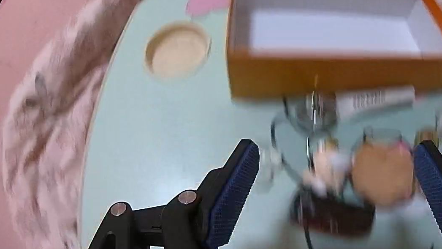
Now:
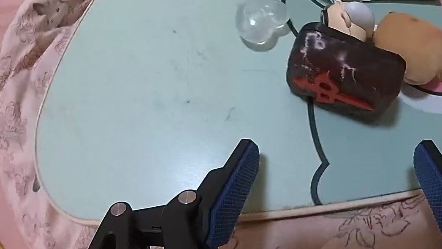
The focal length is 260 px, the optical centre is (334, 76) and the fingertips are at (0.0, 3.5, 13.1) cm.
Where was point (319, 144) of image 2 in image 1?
out of view
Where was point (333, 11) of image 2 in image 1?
[318, 161]
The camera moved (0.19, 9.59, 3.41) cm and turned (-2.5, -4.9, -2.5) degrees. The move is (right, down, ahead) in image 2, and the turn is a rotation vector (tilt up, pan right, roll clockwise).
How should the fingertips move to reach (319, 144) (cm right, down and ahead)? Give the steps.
Same point in image 1: out of view, so can't triangulate
Estimated depth ≈ 14.2 cm
Right of the camera = (x - centre x) · depth / focal length = (319 - 334) · 14.2 / 260 = -0.8 cm
Down from the camera = (y - centre y) · depth / focal length = (144 - 76) · 14.2 / 260 = 3.7 cm
Offset = (right, down, depth) - fingertips = (-0.8, 3.7, 14.2) - (0.0, 3.5, 13.1) = (-0.8, 0.2, 1.1) cm
Between the fingers? maybe
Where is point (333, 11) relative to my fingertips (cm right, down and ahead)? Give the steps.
Same point in image 1: (318, 161)
Lens distortion: small
With the camera's turn undone = (318, 161) rotated by (2.5, 4.9, 2.5) degrees = (337, 148)
Parallax in y = 148 - 11 = 137 px
Pixels from centre = 148 - 76 = 72 px
Depth = (focal length · move down - pixels from centre · move ahead) / parallax = (260 · 9.59 - 72 · 3.41) / 137 = (2493.4 - 245.52) / 137 = 2247.88 / 137 = 16.4 cm
Right of the camera = (x - centre x) · depth / focal length = (333 - 334) · 16.4 / 260 = -0.1 cm
Down from the camera = (y - centre y) · depth / focal length = (11 - 76) · 16.4 / 260 = -4.1 cm
Offset = (right, down, depth) - fingertips = (-0.1, -4.1, 16.4) - (0.0, 3.5, 13.1) = (-0.1, -7.6, 3.3) cm
Between the fingers? no
